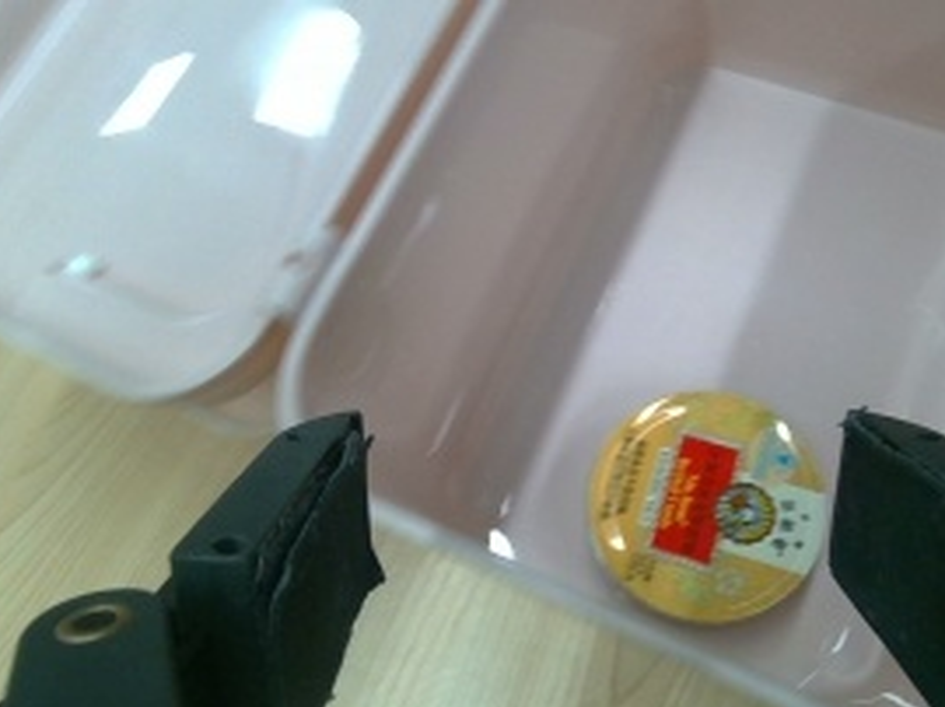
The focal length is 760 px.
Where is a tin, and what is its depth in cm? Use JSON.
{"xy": [712, 505], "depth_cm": 22.1}
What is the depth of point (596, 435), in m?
0.262
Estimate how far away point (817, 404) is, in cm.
25.6
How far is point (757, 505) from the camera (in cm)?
22.0
